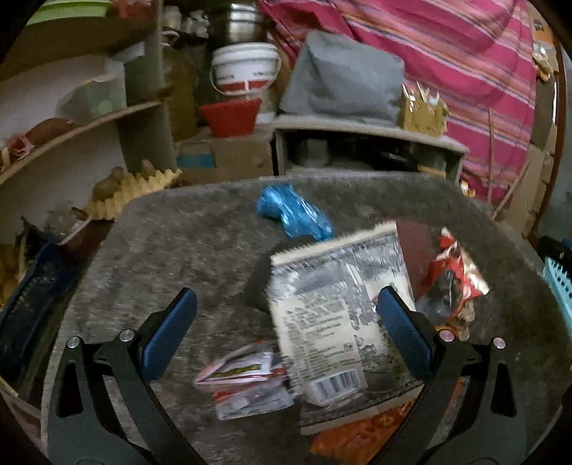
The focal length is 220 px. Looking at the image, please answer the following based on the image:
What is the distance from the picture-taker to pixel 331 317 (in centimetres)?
12.7

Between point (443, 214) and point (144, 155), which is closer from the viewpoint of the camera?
point (443, 214)

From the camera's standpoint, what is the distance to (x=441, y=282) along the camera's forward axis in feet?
0.396

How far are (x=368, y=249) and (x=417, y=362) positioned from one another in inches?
3.42

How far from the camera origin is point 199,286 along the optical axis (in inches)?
8.98

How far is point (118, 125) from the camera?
61.3 cm

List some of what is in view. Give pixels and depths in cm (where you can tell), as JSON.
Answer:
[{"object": "orange packet", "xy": [357, 436]}, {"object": "grey fuzzy tabletop", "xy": [171, 246], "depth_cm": 27.9}, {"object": "red foil wrapper", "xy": [454, 271], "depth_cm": 11.4}, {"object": "silver-and-white printed wrapper", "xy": [332, 311], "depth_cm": 12.8}, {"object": "dark maroon sheet", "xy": [414, 243]}, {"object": "small white-and-red sachet", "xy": [246, 380], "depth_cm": 11.9}]

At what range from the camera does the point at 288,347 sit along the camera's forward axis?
122 mm

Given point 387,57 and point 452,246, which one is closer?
point 452,246

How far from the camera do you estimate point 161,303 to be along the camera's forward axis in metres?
0.205

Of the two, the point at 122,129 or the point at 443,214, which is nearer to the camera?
the point at 443,214

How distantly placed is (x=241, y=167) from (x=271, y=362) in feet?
2.088

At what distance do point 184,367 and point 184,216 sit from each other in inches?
9.47

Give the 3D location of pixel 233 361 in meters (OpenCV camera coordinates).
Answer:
(-0.037, 0.094, 0.134)

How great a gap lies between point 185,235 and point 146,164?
518 mm

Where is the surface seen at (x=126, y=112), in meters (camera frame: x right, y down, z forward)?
(-0.433, -0.314, 0.423)

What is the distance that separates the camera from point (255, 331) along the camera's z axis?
187 millimetres

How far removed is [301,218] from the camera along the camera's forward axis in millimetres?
278
